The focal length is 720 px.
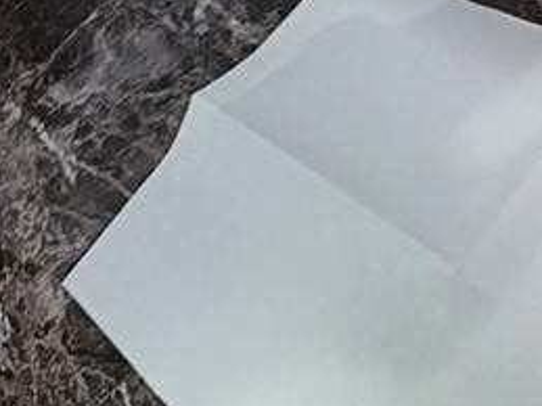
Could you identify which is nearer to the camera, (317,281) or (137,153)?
(317,281)

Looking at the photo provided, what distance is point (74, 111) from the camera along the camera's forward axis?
1.015 feet

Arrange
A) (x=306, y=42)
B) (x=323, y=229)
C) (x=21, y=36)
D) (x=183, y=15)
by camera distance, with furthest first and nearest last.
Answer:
(x=21, y=36) → (x=183, y=15) → (x=306, y=42) → (x=323, y=229)

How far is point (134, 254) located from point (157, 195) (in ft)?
0.080

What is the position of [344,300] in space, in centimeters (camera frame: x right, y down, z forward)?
(2.4, 3.2, 23.5)

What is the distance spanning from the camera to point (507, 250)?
22.1 centimetres

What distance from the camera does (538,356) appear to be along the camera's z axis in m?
0.206

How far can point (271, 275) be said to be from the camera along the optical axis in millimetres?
248

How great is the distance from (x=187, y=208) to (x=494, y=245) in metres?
0.114

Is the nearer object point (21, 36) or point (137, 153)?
point (137, 153)

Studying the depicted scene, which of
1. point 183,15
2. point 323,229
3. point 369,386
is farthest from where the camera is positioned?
point 183,15

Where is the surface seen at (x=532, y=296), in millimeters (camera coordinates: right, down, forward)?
(82, 29, 213)

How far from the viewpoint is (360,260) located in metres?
0.238

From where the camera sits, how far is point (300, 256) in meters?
0.247

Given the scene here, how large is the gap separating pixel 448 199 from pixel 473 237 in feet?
0.052

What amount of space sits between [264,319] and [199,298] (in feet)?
0.088

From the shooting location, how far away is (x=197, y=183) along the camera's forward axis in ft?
0.891

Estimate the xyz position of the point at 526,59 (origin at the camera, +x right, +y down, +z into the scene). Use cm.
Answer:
(9.0, -5.1, 24.0)

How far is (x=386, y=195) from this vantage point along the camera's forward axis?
0.795 feet

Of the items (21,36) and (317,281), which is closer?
(317,281)

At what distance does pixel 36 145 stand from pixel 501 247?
20.4cm

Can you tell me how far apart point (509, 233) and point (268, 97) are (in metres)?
0.106

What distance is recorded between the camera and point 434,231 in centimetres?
23.2
